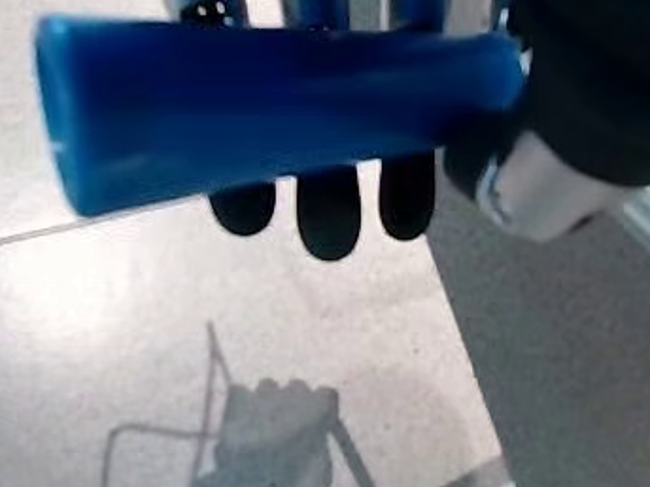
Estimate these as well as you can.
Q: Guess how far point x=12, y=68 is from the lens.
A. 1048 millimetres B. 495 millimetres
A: B
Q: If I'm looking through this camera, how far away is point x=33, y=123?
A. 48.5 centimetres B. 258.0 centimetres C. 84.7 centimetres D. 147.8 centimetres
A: A
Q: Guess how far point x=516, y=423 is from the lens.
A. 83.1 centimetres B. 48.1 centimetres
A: B
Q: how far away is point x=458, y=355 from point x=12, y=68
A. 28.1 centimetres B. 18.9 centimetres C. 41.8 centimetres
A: C
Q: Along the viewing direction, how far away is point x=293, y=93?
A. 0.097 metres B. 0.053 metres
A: A
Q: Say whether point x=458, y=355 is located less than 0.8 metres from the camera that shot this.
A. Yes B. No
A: A
